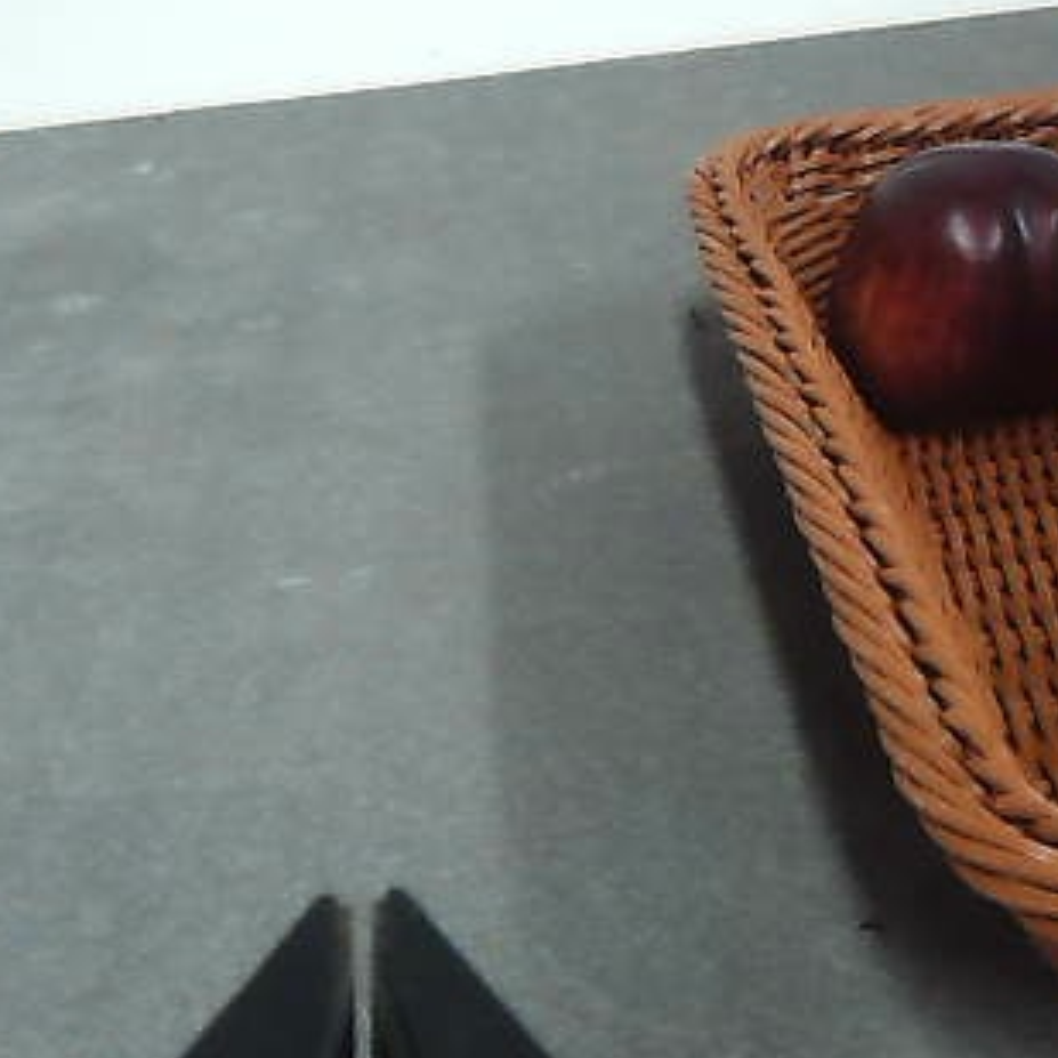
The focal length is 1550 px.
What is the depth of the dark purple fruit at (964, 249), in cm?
35.1
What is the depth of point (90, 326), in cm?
52.2
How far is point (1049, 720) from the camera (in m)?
0.286
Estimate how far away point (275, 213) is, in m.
0.594
